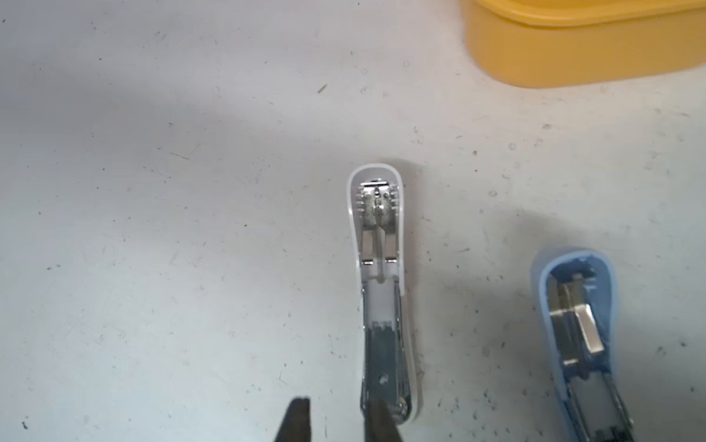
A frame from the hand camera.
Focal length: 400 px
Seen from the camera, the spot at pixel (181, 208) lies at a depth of 9.8 inches.
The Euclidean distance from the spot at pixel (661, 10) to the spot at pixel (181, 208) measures 10.2 inches.
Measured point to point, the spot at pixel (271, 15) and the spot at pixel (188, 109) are 3.6 inches apart.
